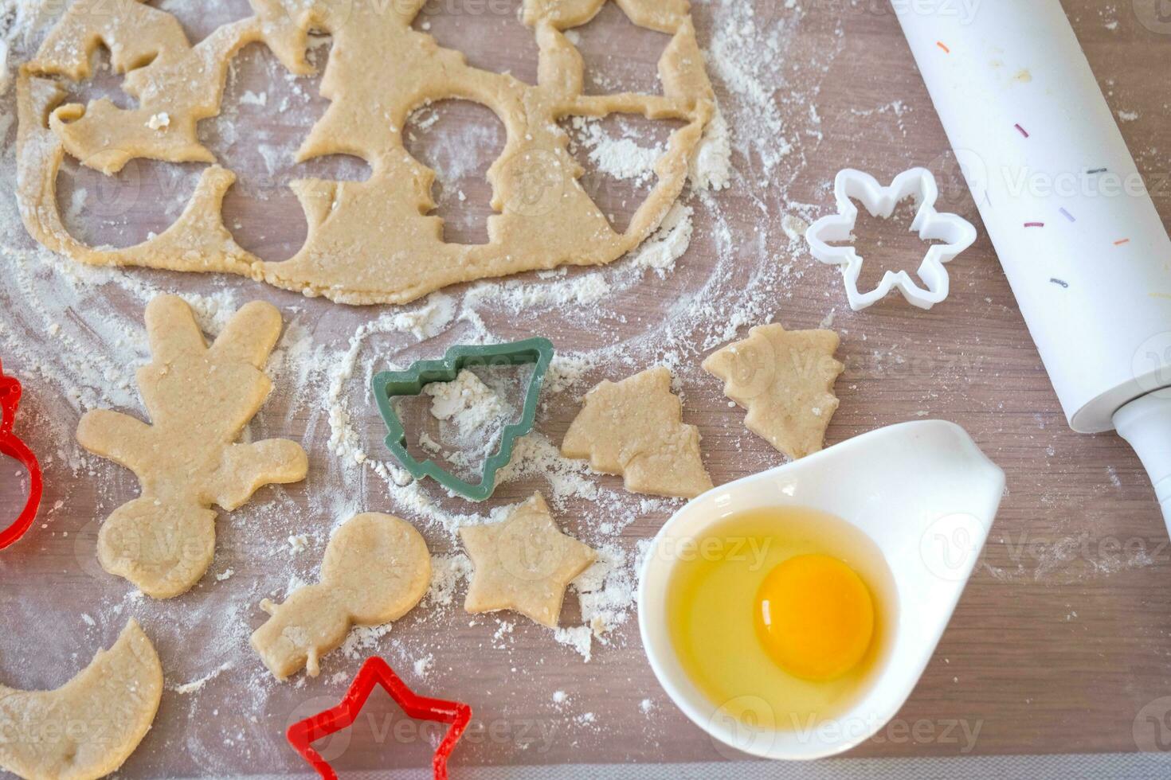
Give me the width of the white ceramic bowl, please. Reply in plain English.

About 7.4 centimeters across.

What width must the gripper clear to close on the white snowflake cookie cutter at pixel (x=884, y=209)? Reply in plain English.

Just about 5.2 centimeters.

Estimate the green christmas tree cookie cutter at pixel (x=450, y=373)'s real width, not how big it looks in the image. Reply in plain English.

4.2 centimeters, roughly.

